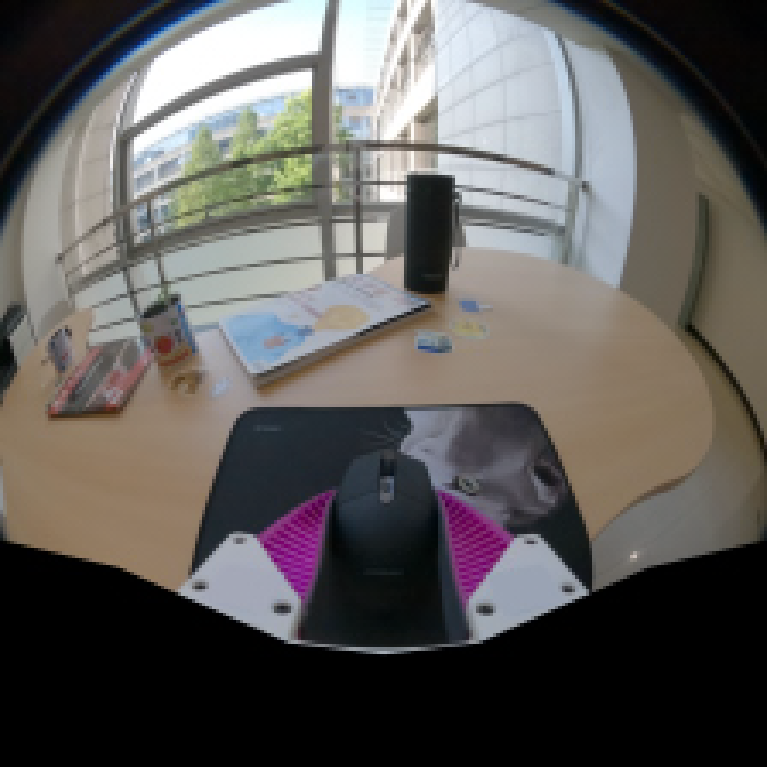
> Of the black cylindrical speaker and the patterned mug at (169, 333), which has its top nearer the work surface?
The patterned mug
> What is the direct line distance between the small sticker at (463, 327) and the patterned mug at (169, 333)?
409mm
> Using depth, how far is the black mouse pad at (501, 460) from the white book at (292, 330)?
301mm
